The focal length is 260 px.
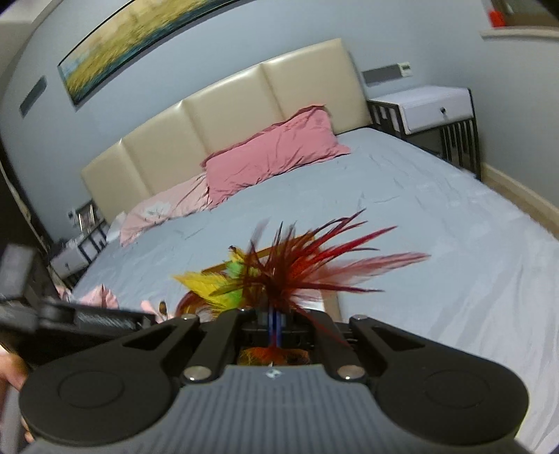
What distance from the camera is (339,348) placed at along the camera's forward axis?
0.067 meters

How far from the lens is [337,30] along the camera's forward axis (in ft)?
3.653

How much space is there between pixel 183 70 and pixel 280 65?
56.4 centimetres

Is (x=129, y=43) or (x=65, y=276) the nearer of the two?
(x=129, y=43)

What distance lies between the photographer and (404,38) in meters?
1.093

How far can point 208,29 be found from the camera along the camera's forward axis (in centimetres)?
111.0

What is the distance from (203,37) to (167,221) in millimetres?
1082

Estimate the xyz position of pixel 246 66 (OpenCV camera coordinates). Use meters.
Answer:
(-0.172, -0.950, 1.233)

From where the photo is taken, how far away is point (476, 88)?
35.31 inches

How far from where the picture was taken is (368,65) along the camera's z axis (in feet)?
3.988

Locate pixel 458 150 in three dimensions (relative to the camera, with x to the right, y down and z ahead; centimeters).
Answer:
(112.3, -52.5, 126.1)

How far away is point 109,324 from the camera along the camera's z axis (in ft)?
0.436

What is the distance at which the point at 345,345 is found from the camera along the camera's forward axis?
6.9cm

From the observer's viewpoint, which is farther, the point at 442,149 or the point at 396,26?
the point at 442,149

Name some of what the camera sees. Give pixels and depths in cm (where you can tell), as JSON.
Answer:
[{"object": "bed", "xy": [436, 209], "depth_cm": 52.0}, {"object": "feather toy", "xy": [280, 272]}]

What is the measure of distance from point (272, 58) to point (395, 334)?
4.852 feet

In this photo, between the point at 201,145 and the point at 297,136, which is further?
the point at 201,145

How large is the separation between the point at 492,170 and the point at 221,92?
1.624 m
